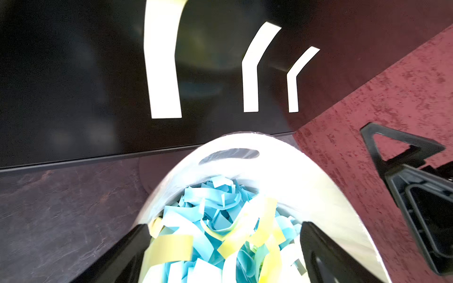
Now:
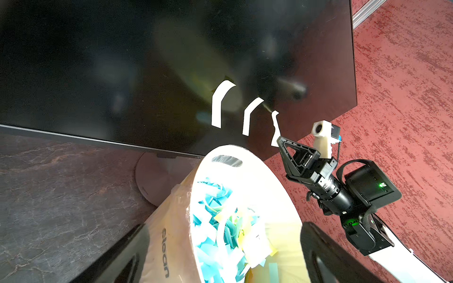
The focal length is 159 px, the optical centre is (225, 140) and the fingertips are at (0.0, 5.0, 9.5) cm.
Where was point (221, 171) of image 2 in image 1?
[229, 167]
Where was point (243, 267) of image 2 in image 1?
out of view
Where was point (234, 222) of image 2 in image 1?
[250, 255]
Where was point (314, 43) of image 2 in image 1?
out of view
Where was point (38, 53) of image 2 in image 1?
out of view
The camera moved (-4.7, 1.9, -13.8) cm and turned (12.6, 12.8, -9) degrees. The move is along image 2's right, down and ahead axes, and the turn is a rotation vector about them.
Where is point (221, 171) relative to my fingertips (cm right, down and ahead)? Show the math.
Match in image 1: (229, 167)
Lens distortion: small
Without the rotation = (229, 167) rotated by (-12.6, -12.8, 9) degrees = (184, 204)
Disparity in x = 184 - 221 = -37 px
Pixels from centre = 184 - 225 = -41 px
Depth = (focal length * move right - pixels from centre * move ahead) / disparity = (159 * (-4.7) - (-41) * (-13.8)) / (-37) = (-747.3 - 565.8) / (-37) = -1313.1 / (-37) = 35.5 cm
Right of the camera ≈ -0.8 cm
Down from the camera ≈ 6.5 cm
From the fingertips = (right, down, depth) - fingertips = (-0.8, 6.5, 35.5) - (0.0, 5.0, 9.5) = (-0.8, 1.5, 26.0) cm
Is that point where the fingertips would close? no
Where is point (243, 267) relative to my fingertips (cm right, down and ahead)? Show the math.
Match in image 1: out of view, so can't triangulate
Estimated depth ≈ 27.0 cm
Right of the camera ≈ 3.2 cm
Down from the camera ≈ 20.3 cm
From the fingertips = (right, down, depth) - fingertips = (3.2, 20.3, 27.0) - (0.0, 5.0, 9.5) = (3.2, 15.3, 17.5) cm
Is that point where the fingertips would close? no
